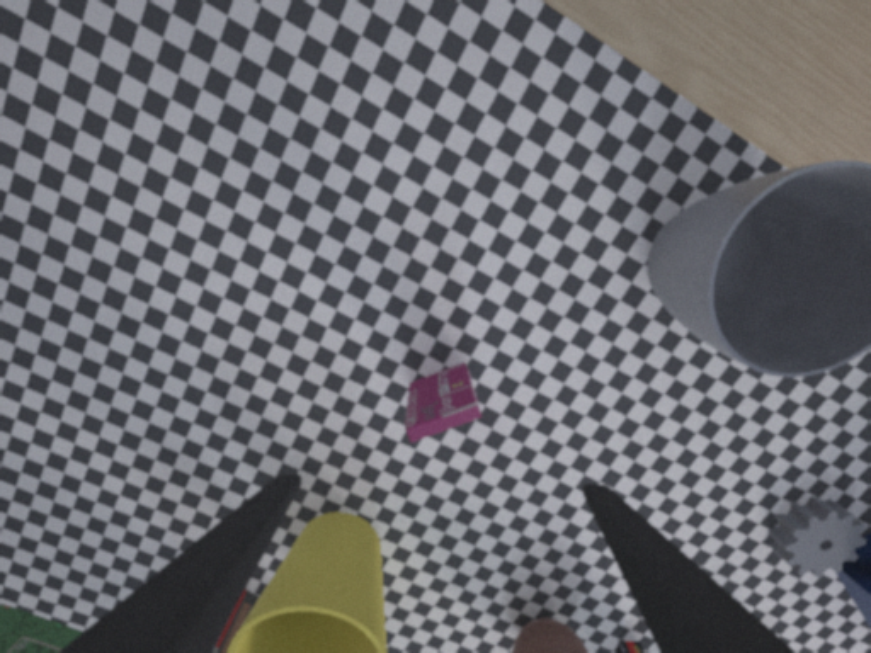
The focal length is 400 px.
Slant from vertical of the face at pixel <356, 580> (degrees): 9 deg
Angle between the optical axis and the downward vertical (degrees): 15 deg
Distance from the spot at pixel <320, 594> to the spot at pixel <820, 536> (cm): 33.1 centimeters
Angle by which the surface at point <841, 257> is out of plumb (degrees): 9 deg
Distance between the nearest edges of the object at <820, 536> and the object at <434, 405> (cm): 25.0 centimeters
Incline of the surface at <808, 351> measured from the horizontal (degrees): 86 deg
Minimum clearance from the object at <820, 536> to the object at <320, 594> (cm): 27.6 centimeters
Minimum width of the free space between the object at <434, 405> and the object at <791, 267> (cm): 10.8 centimeters
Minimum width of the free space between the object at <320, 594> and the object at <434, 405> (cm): 9.1 centimeters
